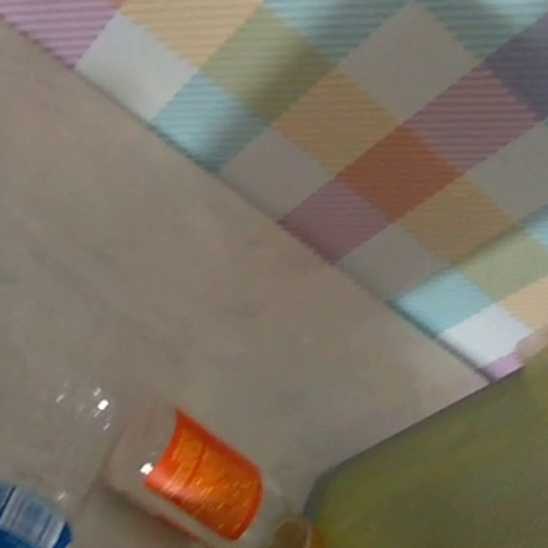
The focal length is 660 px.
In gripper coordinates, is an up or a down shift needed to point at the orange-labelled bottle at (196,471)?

Down.

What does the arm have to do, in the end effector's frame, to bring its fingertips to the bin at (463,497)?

14.3 cm to the right, 25.2 cm down, 19.7 cm forward.

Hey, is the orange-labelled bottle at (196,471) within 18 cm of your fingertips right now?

No.

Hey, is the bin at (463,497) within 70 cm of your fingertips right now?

Yes.

